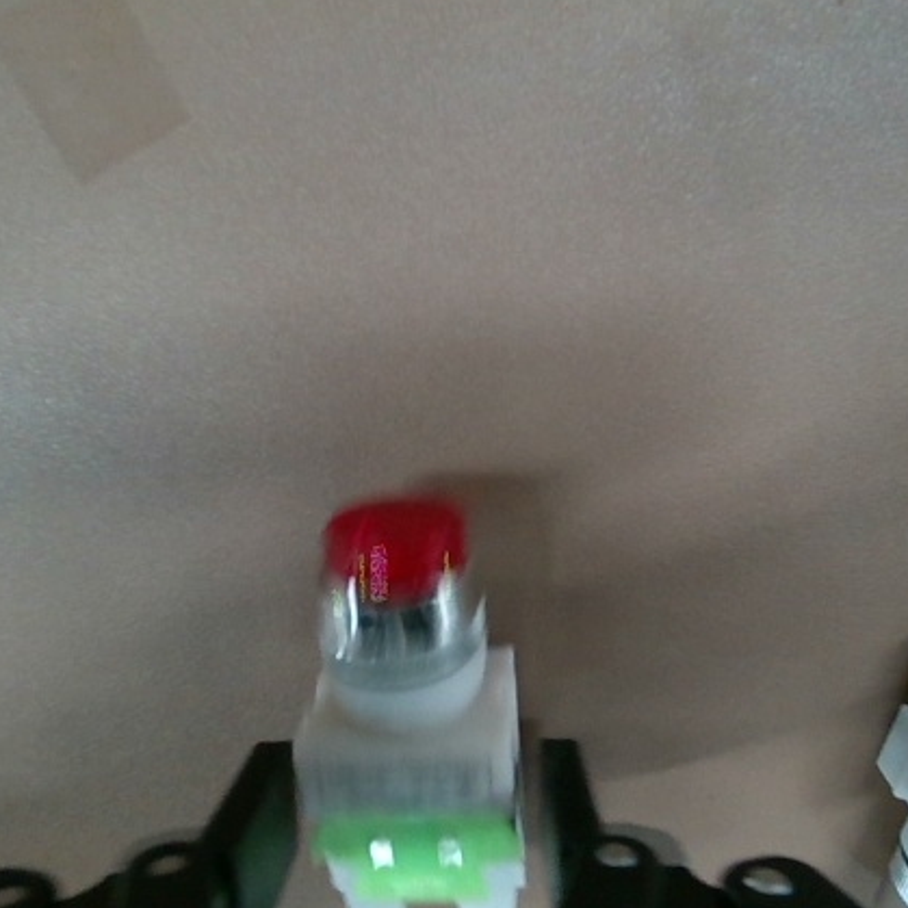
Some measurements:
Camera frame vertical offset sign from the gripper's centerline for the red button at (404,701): up
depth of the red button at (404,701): 0.141 m
